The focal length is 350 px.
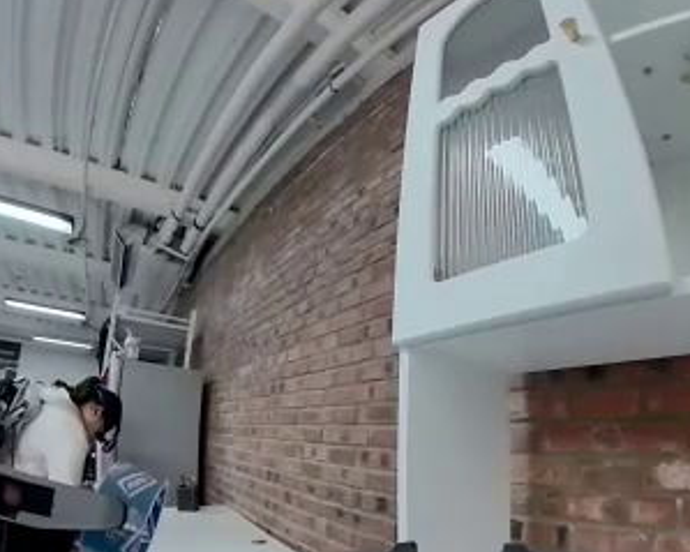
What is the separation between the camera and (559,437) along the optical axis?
46.9 centimetres

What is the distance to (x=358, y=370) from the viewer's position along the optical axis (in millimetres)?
1013

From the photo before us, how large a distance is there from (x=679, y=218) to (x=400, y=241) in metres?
0.420

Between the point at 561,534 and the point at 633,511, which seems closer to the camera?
the point at 633,511

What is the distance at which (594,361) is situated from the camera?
0.408 m

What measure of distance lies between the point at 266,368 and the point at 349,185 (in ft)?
2.828

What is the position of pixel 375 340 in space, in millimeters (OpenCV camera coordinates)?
(81, 181, 994)

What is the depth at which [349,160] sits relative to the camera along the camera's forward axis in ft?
5.067

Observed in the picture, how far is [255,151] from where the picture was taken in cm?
203.8

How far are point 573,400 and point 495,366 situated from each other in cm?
16.7

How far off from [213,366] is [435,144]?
7.668 ft

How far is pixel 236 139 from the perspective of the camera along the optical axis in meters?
2.432

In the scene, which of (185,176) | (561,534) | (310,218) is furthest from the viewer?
(185,176)

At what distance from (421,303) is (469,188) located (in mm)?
148

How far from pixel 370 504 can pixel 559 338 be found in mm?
742

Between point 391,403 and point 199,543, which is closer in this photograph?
point 391,403

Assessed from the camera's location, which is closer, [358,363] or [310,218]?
[358,363]

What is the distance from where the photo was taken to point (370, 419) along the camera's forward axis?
0.905 m

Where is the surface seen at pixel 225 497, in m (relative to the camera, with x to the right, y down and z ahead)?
(-0.750, 1.171, 1.747)

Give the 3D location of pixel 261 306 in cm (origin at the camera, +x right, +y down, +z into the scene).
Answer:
(-42.4, 14.3, 185.8)

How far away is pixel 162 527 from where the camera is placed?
125.6 cm

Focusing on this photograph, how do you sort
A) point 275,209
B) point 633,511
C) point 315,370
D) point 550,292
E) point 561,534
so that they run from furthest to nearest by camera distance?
point 275,209, point 315,370, point 561,534, point 633,511, point 550,292

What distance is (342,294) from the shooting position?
4.001 feet
